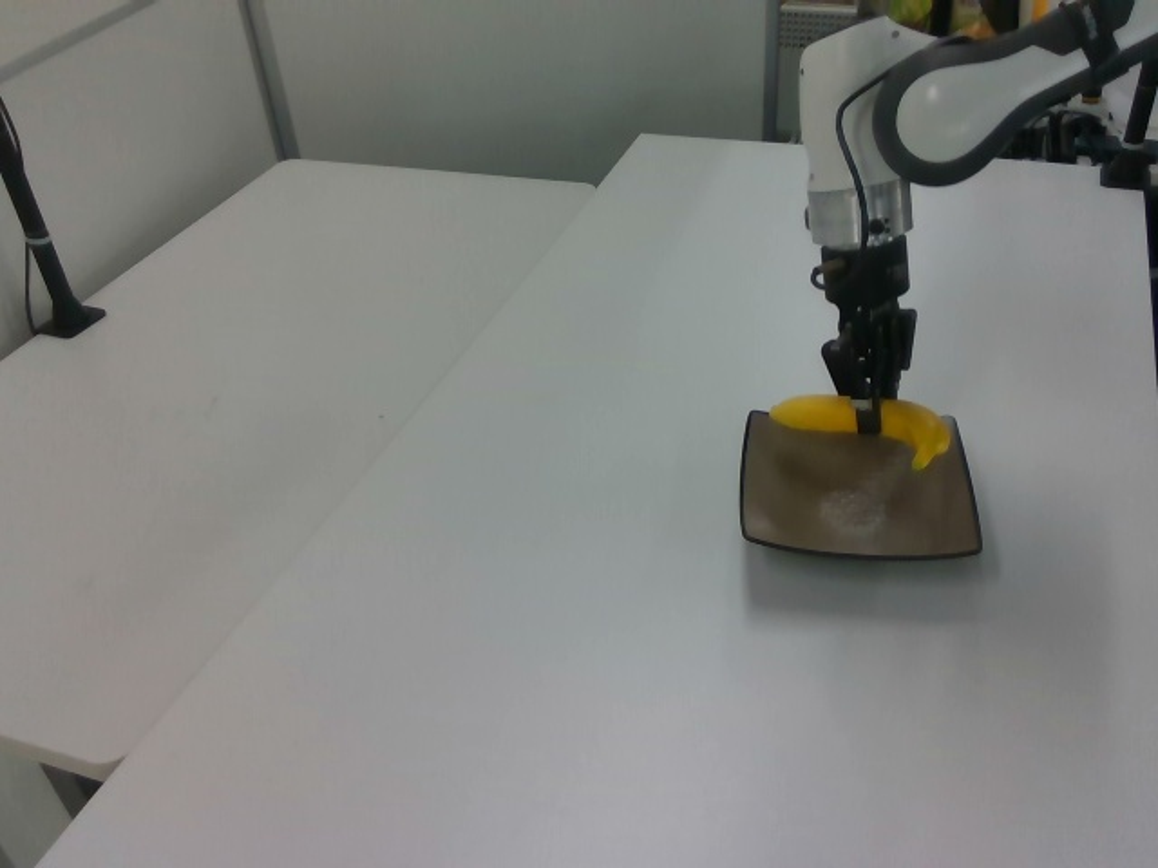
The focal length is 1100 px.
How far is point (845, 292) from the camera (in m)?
0.980
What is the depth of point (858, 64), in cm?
90.7
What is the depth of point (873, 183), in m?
0.946
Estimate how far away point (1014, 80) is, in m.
0.796
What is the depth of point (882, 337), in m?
0.996
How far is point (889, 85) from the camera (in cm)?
84.2
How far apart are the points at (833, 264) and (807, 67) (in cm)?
17.0
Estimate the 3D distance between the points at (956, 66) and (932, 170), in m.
0.076
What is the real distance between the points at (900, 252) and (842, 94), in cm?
14.7
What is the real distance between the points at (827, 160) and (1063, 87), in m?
0.205
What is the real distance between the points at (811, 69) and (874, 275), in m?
0.184
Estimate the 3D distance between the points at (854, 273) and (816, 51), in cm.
19.0
